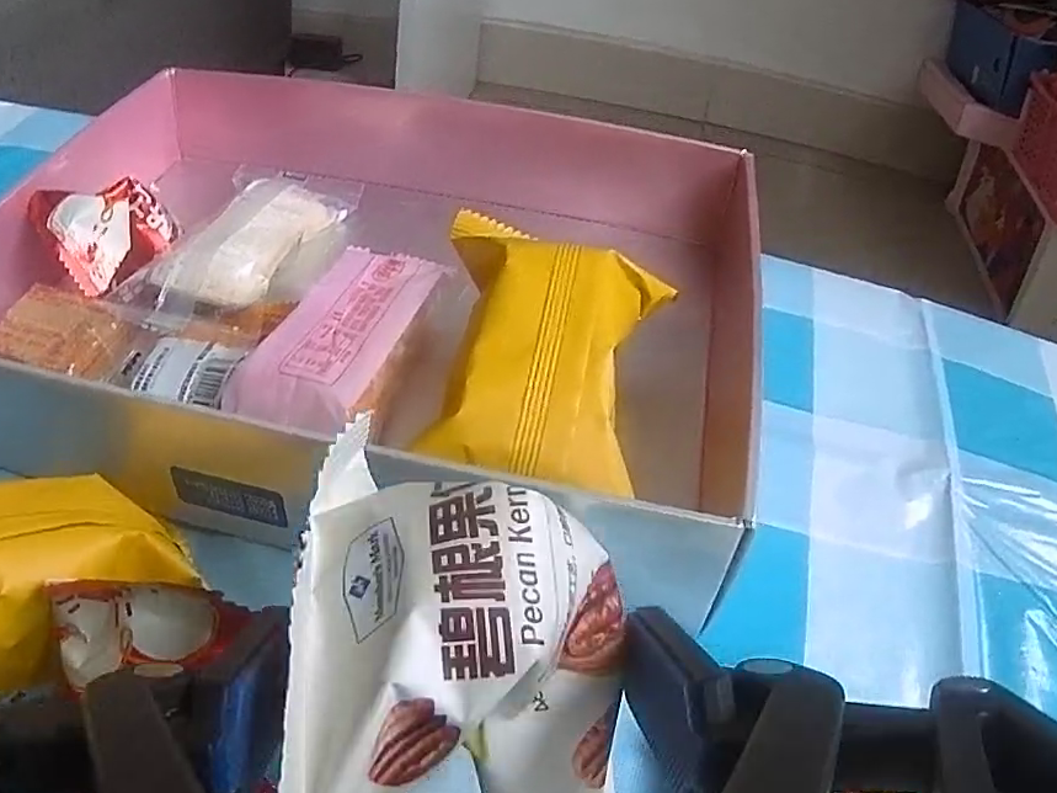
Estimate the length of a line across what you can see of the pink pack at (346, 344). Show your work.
Actual size ≈ 3.7 cm
Edges: (285, 318), (402, 368)
Size in pixels = √((402 - 285)² + (368 - 318)²) = 127 px
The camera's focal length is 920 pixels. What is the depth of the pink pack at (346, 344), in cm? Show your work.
Depth = focal length × actual size / size in pixels = 920 × 3.7 / 127 = 26.8 cm
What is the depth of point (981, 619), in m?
0.232
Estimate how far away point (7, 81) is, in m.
0.622
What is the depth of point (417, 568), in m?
0.116
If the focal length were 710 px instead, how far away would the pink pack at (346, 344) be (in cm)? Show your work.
Depth = focal length × actual size / size in pixels = 710 × 3.7 / 127 = 20.7 cm
